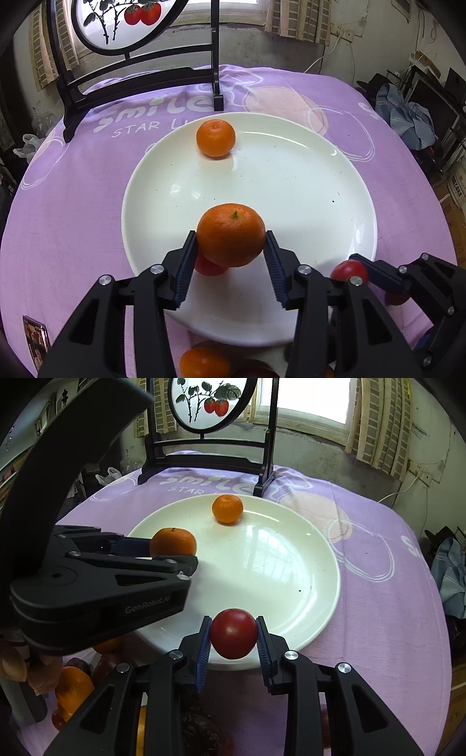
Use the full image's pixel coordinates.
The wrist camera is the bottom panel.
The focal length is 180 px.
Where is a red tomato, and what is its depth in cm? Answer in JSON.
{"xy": [234, 633], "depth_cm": 9.7}
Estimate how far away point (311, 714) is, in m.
0.041
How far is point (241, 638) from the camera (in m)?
0.097
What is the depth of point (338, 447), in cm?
63.2
